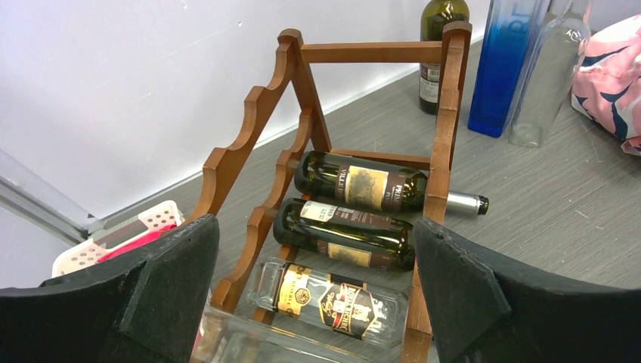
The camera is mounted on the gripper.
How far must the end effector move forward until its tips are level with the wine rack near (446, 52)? about 10.3 in
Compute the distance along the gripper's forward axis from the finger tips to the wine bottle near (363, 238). about 5.5 in
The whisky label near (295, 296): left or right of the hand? left
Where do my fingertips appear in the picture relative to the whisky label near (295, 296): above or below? above
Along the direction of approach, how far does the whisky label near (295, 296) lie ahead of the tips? about 2.7 in
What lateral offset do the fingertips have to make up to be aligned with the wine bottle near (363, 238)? right by 2.4 in
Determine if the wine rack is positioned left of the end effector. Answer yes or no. no
